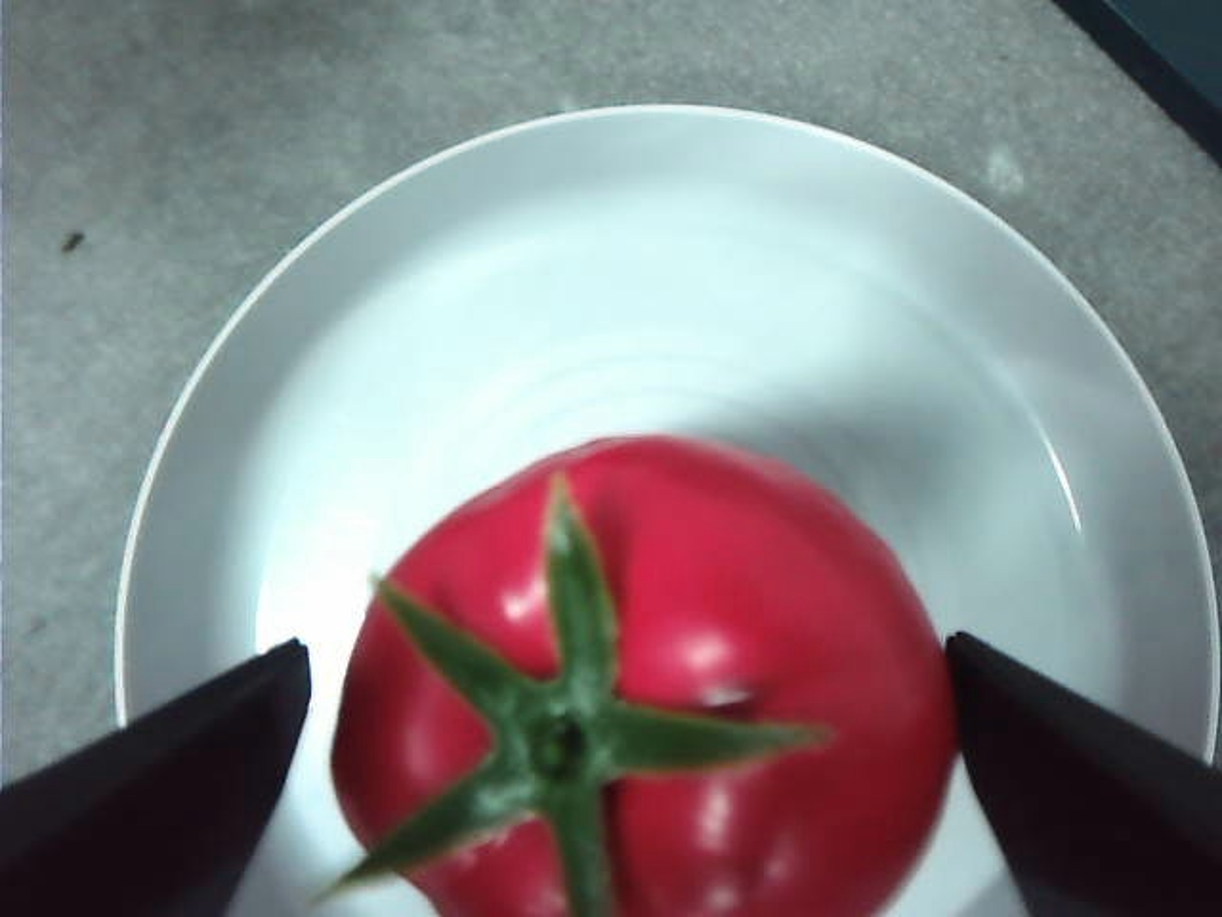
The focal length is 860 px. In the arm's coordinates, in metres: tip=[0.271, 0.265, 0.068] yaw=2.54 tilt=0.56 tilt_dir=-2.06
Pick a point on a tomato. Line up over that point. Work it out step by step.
Tomato: at (646, 688)
Going straight down, the gripper lands at: (633, 662)
Gap right in the picture ≈ 0.003 m
Gap up in the picture ≈ -0.001 m
Picture right, in the arm's axes = (cos(yaw), sin(yaw)) = (cos(2.54), sin(2.54)) = (-0.824, 0.566)
Picture up, in the arm's axes = (-sin(yaw), cos(yaw)) = (-0.566, -0.824)
Move = gap right × picture right + gap up × picture up = 0.003 × (-0.824, 0.566) + (-0.001) × (-0.566, -0.824) = (-0.002, 0.003) m
New position = tip + move = (0.271, 0.265) + (-0.002, 0.003) = (0.269, 0.268) m
Length of the move = √((-0.002)² + 0.003²) = 0.004 m
Already lined up (within 0.02 m)? 0.004 < 0.02, so yes
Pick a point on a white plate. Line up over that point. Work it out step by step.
White plate: at (757, 281)
Going straight down, the gripper lands at: (633, 662)
Gap right in the picture ≈ 0.021 m
Gap up in the picture ≈ 0.072 m
Picture right, in the arm's axes = (cos(yaw), sin(yaw)) = (cos(2.54), sin(2.54)) = (-0.824, 0.566)
Picture up, in the arm's axes = (-sin(yaw), cos(yaw)) = (-0.566, -0.824)
Move = gap right × picture right + gap up × picture up = 0.021 × (-0.824, 0.566) + 0.072 × (-0.566, -0.824) = (-0.058, -0.047) m
New position = tip + move = (0.271, 0.265) + (-0.058, -0.047) = (0.213, 0.218) m
Length of the move = √((-0.058)² + (-0.047)²) = 0.075 m
Already lined up (within 0.02 m)? 0.075 ≥ 0.02, so no
